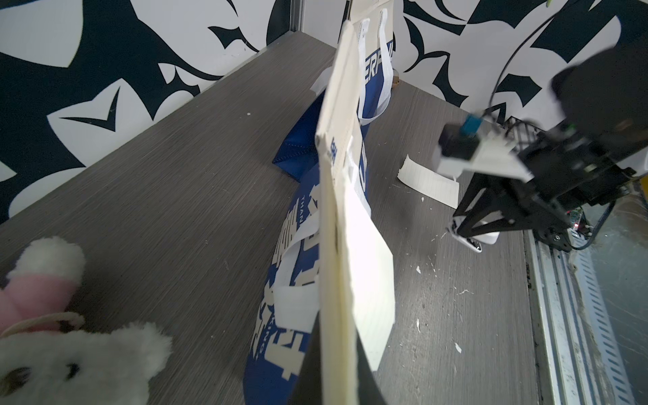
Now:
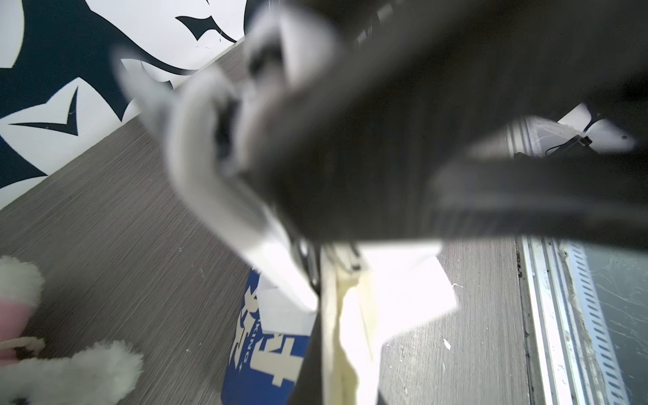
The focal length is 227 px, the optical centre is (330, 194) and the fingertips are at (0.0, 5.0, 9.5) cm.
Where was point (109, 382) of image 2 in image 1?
[143, 359]
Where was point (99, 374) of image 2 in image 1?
[136, 350]
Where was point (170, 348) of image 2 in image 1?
[196, 333]
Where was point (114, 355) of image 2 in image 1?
[147, 335]
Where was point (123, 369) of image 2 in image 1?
[155, 349]
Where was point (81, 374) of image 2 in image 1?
[121, 348]
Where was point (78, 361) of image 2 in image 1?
[117, 337]
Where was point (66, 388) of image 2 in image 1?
[109, 359]
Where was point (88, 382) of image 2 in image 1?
[127, 356]
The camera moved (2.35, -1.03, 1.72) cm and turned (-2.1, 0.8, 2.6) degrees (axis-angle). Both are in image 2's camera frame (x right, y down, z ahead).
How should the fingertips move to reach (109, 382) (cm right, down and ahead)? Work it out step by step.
Same point in image 1: (143, 359)
Lens distortion: small
With the camera's turn undone = (143, 359) rotated by (2.1, -0.8, -2.6) degrees = (150, 357)
Parallax in x = 150 − 109 = 41 px
Pixels from centre = 150 − 330 = -180 px
Depth = (focal length × move right − pixels from centre × move ahead) / parallax = (227 × 2.35 − (-180) × 1.72) / 41 = (533.45 − (-309.6)) / 41 = 843.05 / 41 = 20.6 cm
Right of the camera ≈ -20.1 cm
Down from the camera ≈ 16.0 cm
Offset = (right, down, depth) − fingertips = (-20.1, 16.0, 20.6) − (0.0, 5.0, 9.5) = (-20.1, 11.0, 11.1) cm
Would closing now pinch that exact spot? no
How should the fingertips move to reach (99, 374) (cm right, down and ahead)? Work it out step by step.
Same point in image 1: (136, 350)
Lens distortion: small
With the camera's turn undone = (136, 350) rotated by (2.1, -0.8, -2.6) degrees = (142, 348)
Parallax in x = 142 − 99 = 43 px
Pixels from centre = 142 − 330 = -188 px
Depth = (focal length × move right − pixels from centre × move ahead) / parallax = (227 × 2.35 − (-188) × 1.72) / 43 = (533.45 − (-323.36)) / 43 = 856.81 / 43 = 19.9 cm
Right of the camera ≈ -20.4 cm
Down from the camera ≈ 14.8 cm
Offset = (right, down, depth) − fingertips = (-20.4, 14.8, 19.9) − (0.0, 5.0, 9.5) = (-20.4, 9.8, 10.4) cm
Would closing now pinch that exact spot? no
